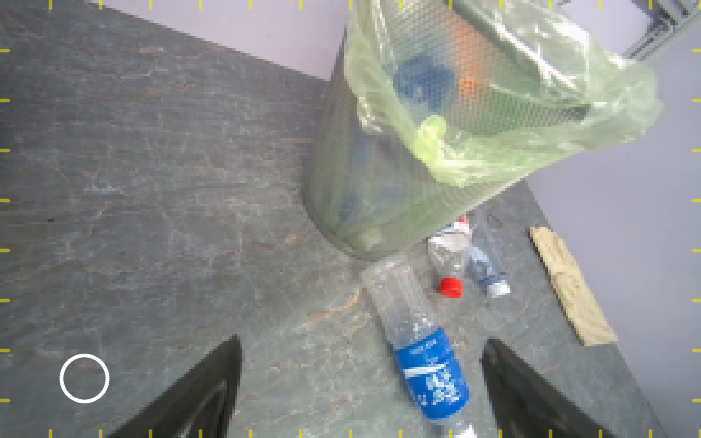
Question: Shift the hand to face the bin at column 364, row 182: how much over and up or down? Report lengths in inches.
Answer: right 0.5, up 0.1

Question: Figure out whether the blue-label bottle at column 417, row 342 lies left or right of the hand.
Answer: right

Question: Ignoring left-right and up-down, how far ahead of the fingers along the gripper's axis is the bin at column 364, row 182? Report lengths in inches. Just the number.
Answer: 7.0

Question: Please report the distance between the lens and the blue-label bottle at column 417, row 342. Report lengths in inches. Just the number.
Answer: 10.9

